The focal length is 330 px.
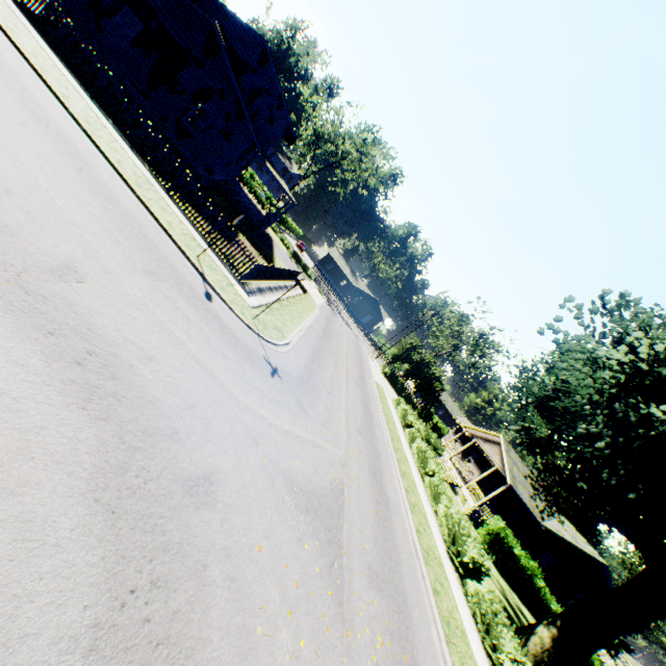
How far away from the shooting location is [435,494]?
19328mm

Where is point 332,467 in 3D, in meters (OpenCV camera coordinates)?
(-0.02, 4.27, 10.55)

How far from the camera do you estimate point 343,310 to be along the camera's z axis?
61.8 m

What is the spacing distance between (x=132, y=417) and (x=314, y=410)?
26.2ft

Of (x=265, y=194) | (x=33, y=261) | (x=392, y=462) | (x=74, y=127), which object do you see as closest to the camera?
(x=33, y=261)

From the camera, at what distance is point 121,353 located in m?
5.89

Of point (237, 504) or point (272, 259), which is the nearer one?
point (237, 504)

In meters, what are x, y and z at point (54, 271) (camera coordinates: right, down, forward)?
(-4.87, -1.08, 5.82)

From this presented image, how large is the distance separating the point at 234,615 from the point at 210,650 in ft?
1.85

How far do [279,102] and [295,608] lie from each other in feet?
109

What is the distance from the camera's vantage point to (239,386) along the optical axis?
880 centimetres

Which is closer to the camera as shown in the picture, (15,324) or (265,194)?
(15,324)

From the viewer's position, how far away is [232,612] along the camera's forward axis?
4.51 metres

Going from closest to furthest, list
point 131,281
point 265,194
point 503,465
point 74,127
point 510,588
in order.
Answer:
point 131,281, point 74,127, point 510,588, point 503,465, point 265,194

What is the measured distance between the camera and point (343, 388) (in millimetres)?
19422

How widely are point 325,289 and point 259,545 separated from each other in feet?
172

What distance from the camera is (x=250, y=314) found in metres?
13.2

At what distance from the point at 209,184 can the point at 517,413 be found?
26.7 metres

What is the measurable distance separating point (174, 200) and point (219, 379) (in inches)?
403

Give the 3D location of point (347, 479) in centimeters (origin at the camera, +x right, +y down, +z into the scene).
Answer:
(46, 482, 1097)

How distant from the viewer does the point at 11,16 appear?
12047 mm

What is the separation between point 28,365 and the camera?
431 cm

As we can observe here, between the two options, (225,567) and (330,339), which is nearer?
(225,567)
